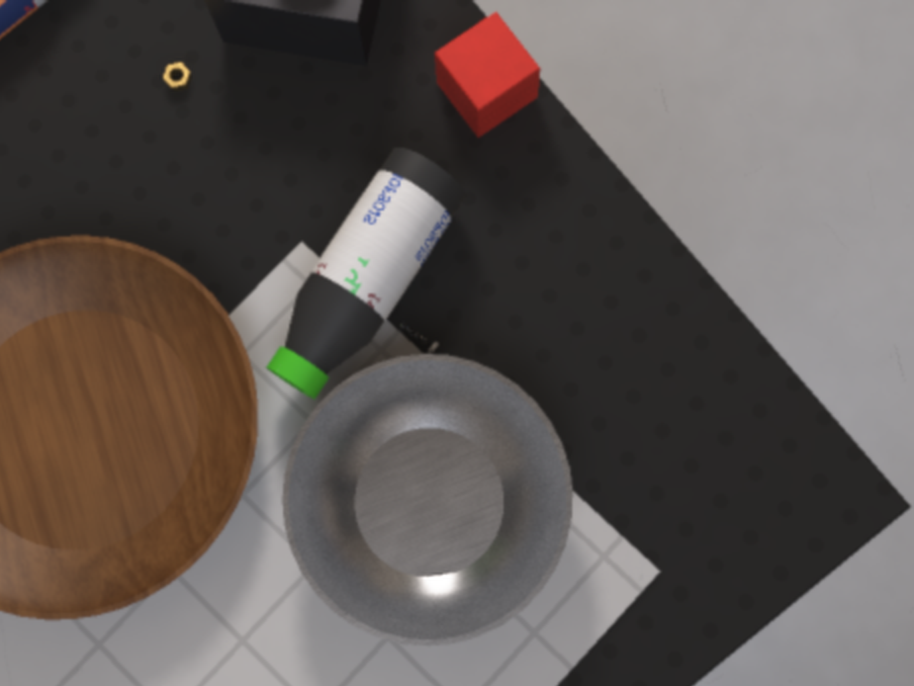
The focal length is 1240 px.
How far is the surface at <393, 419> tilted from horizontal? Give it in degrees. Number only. 36
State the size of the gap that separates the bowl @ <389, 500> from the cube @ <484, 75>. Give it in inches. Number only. 5.1
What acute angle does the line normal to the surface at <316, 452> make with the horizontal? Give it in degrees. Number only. 36
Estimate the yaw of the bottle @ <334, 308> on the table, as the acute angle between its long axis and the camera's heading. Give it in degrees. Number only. 36
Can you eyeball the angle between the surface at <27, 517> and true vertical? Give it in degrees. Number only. 90
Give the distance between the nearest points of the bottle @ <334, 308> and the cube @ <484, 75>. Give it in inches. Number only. 1.5
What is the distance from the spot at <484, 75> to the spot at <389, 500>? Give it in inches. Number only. 8.8
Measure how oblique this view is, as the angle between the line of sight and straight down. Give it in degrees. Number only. 11
